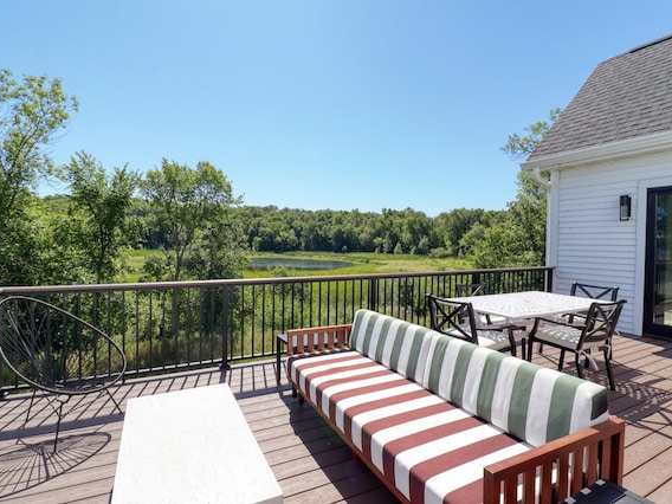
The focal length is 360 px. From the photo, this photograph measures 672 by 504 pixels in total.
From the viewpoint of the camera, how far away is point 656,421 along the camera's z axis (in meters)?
2.60

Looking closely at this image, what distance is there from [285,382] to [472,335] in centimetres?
178

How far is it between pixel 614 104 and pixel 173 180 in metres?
17.4

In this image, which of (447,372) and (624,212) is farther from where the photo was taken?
(624,212)

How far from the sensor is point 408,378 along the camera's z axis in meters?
2.45

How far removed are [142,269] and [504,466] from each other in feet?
59.6

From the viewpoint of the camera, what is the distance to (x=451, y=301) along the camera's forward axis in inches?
135

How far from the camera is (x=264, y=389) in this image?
325 centimetres

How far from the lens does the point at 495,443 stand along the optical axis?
1.64m

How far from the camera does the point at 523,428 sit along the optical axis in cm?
166

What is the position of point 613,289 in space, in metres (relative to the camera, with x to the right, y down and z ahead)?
(3.22, 0.43, 4.17)

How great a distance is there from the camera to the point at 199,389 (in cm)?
229

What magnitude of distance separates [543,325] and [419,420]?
287cm

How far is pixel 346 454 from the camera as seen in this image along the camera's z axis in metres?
2.21

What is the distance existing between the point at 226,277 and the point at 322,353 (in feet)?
49.4

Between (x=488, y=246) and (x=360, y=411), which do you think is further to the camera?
(x=488, y=246)

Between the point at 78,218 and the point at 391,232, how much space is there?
1304 inches

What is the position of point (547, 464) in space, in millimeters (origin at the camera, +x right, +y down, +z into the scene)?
(732, 737, 1244)

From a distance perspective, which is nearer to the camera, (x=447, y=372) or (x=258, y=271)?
(x=447, y=372)

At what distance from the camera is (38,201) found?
12261 mm

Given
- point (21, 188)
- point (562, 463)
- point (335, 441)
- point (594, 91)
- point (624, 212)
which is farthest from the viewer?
point (21, 188)

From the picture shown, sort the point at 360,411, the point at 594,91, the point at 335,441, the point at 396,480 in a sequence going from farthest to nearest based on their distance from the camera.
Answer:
the point at 594,91, the point at 335,441, the point at 360,411, the point at 396,480

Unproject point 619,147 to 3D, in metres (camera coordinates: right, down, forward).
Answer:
(3.94, -1.46, 5.00)
